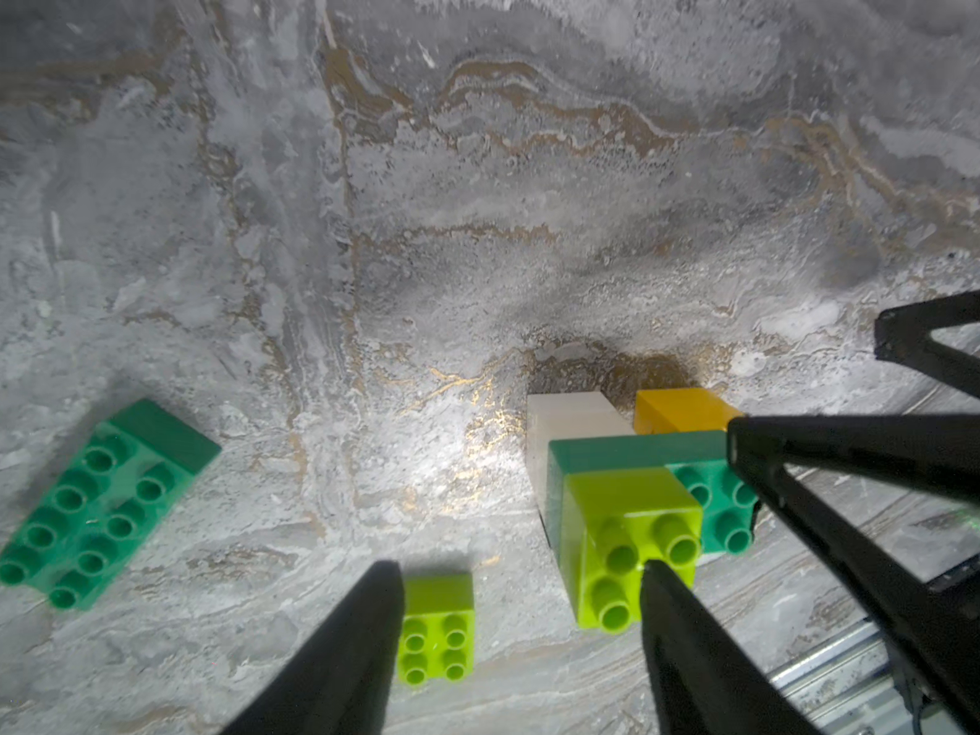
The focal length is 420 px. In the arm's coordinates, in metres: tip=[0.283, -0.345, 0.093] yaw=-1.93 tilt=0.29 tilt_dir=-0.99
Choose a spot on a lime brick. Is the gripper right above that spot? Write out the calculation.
Lime brick: pixel (129, 475)
Spot straight below the gripper: (489, 434)
Offset right in the picture ≈ -0.121 m
Offset up in the picture ≈ 0.004 m
Picture right, in the arm's axes = (cos(yaw), sin(yaw)) = (cos(-1.93), sin(-1.93)) = (-0.352, -0.936)
Picture up, in the arm's axes = (-sin(yaw), cos(yaw)) = (0.936, -0.352)
Move = offset right * picture right + offset up * picture up = -0.121 * (-0.352, -0.936) + 0.004 * (0.936, -0.352) = (0.046, 0.112) m
New position = tip + move = (0.283, -0.345) + (0.046, 0.112) = (0.329, -0.233) m
Length of the move = sqrt(0.046^2 + 0.112^2) = 0.121 m
Lined up (within 0.02 m)? 0.121 >= 0.02, so no
